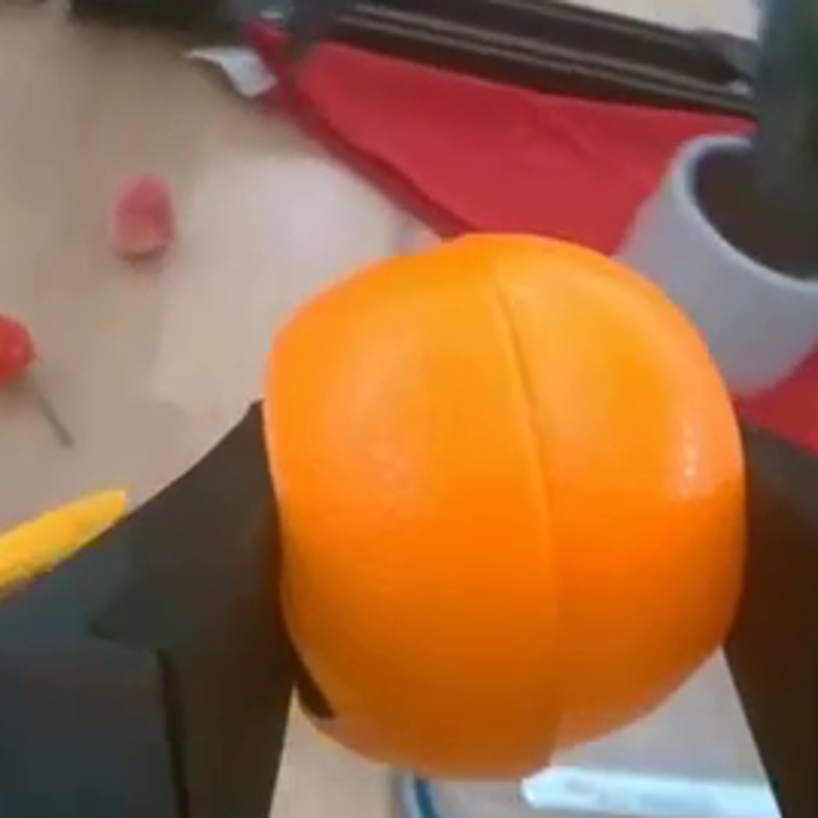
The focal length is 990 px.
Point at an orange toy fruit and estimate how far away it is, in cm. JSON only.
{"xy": [500, 412], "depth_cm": 8.6}
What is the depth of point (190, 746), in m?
0.064
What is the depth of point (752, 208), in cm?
43.9
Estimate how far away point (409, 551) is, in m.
0.083
